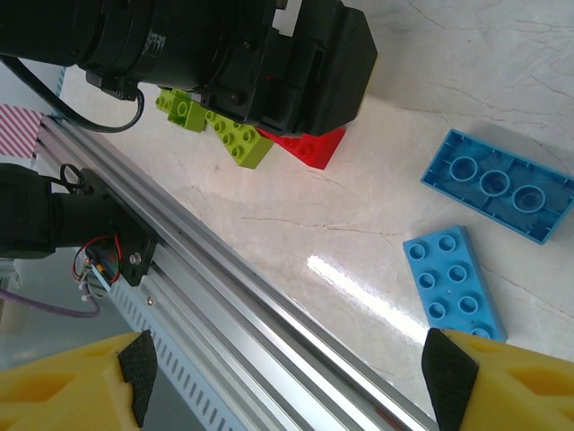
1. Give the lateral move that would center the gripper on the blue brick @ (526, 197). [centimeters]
right: 11.3 cm
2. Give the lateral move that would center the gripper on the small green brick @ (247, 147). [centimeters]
left: 3.0 cm
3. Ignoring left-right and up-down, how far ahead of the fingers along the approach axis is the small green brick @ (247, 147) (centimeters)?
20.4 cm
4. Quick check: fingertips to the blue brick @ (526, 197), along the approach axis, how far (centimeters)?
8.5 cm
